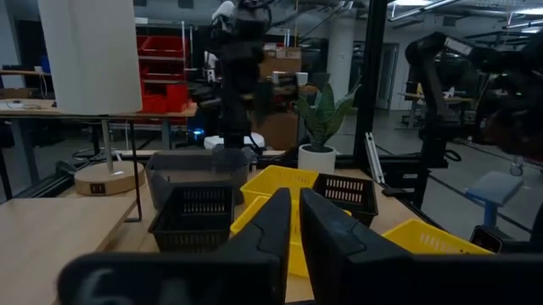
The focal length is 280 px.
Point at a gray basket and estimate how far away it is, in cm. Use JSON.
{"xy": [178, 169], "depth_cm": 72.5}
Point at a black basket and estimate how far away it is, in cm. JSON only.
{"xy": [200, 204], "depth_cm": 51.1}
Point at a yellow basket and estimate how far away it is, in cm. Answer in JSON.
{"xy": [417, 236], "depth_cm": 38.6}
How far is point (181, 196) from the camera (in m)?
0.50
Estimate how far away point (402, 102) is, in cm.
430.4
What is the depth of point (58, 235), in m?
0.38
